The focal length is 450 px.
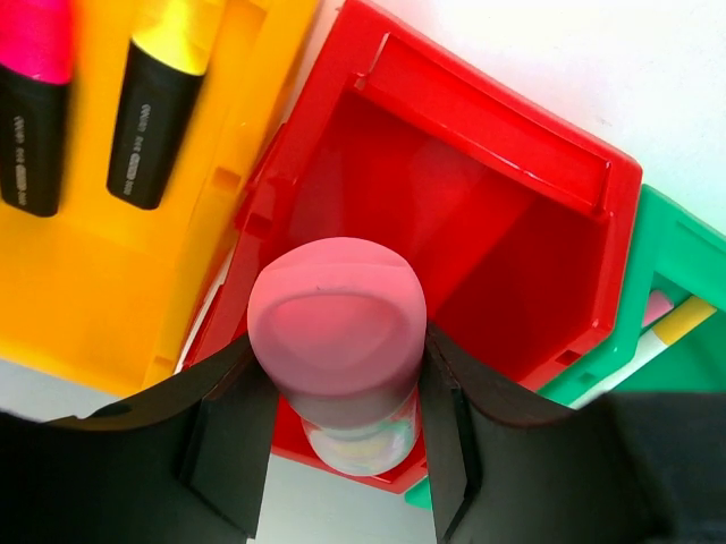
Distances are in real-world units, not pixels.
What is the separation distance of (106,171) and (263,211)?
0.125 meters

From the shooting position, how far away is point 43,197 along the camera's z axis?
20.2 centimetres

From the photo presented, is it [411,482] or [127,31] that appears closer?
[127,31]

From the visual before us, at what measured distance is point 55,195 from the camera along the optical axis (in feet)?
0.676

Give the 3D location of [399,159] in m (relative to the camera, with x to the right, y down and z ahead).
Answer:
(0.014, -0.049, 0.192)

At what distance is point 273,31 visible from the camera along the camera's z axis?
115 millimetres

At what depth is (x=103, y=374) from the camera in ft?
0.594

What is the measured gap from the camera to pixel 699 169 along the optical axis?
187mm

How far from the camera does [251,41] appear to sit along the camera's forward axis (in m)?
0.163

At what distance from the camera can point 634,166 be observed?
15.8 cm

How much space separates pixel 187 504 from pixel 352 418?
0.053 m

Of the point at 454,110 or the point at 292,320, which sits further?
the point at 454,110

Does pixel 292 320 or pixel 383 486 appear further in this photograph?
pixel 383 486

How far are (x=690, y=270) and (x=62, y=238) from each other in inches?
10.97

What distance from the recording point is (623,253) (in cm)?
15.2

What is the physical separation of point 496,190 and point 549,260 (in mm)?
43

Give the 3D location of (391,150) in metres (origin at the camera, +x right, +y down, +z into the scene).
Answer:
(0.011, -0.052, 0.190)

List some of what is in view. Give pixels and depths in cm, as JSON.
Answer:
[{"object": "red bin", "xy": [488, 227], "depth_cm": 21.1}, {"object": "pink block", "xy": [337, 312], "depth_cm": 10.9}]
